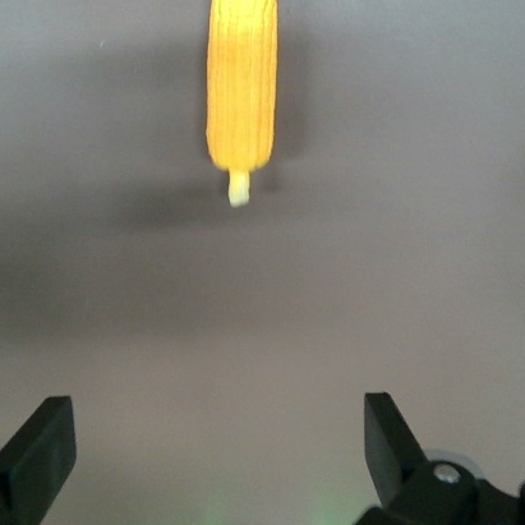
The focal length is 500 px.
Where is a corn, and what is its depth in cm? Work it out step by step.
Location: (243, 40)
Endpoints: (208, 58), (276, 59)
Span in the image = sqrt((276 - 208)^2 + (59 - 58)^2) = 68 px
Actual span: about 4.6 cm
Depth = focal length * actual span / span in the image = 500 * 4.6 / 68 = 33.8 cm
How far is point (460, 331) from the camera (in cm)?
44.1
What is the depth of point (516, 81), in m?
0.355
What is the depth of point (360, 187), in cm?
39.8
